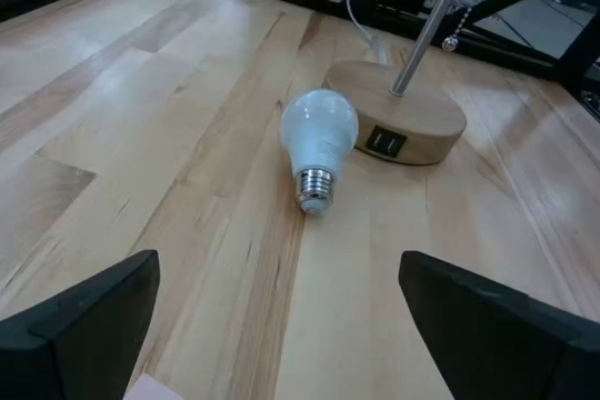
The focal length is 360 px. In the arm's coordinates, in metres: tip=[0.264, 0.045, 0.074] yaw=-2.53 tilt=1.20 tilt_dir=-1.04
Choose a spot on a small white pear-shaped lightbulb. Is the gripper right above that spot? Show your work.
Small white pear-shaped lightbulb: pixel (319, 138)
Spot straight below the gripper: (234, 379)
Gap right in the picture ~ 0.045 m
Gap up in the picture ~ 0.147 m
Picture right, in the arm's axes = (cos(yaw), sin(yaw)) = (cos(-2.53), sin(-2.53)) = (-0.819, -0.574)
Picture up, in the arm's axes = (-sin(yaw), cos(yaw)) = (0.574, -0.819)
Move = gap right * picture right + gap up * picture up = 0.045 * (-0.819, -0.574) + 0.147 * (0.574, -0.819) = (0.048, -0.146) m
Target = tip + move = (0.264, 0.045) + (0.048, -0.146) = (0.312, -0.101) m
Length of the move = sqrt(0.048**2 + (-0.146)**2) = 0.154 m
Lined up (within 0.02 m)? 0.154 >= 0.02, so no
